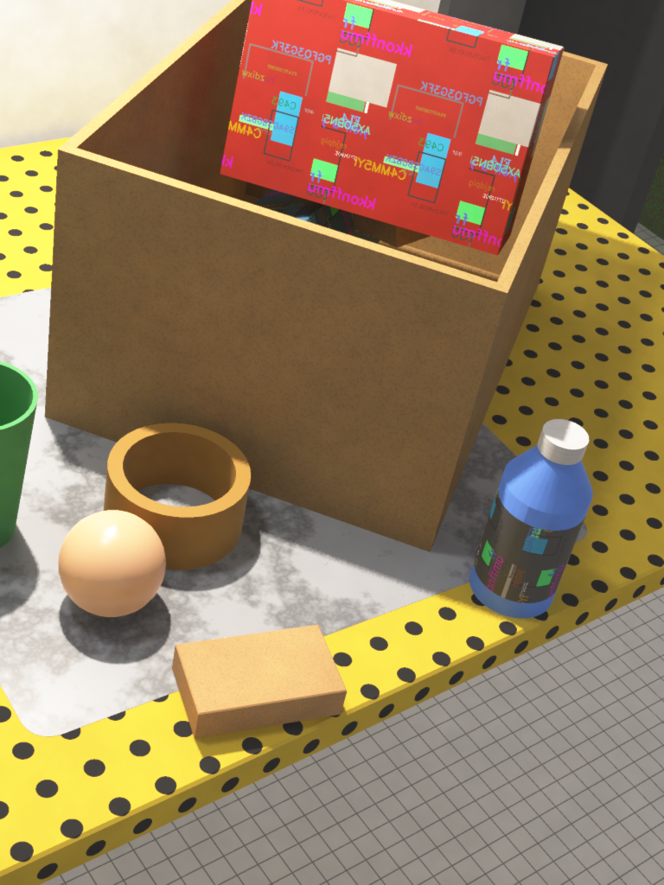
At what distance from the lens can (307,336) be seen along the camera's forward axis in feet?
2.935

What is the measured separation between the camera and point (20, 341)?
3.524 feet

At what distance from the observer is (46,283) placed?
1.142 meters

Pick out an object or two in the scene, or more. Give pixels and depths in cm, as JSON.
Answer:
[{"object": "box", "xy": [258, 680], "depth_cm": 81.9}]

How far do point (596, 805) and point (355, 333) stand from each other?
1.198 meters

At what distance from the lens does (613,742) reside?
197.0 centimetres

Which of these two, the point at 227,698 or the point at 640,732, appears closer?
the point at 227,698

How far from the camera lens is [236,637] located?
33.19 inches

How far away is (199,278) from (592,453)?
371mm

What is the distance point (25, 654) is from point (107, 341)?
0.762 ft

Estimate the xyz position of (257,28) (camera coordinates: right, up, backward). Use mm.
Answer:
(-55, 305, -1010)

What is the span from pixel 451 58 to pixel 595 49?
1599 millimetres

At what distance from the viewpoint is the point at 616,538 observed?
3.325 feet

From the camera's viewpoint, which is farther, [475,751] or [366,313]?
[475,751]

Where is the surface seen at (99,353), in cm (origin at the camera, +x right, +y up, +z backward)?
(-16.2, 6.2, -95.8)

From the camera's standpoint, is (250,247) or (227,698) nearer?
(227,698)

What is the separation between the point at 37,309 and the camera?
3.645 ft

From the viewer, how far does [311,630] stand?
85.8cm
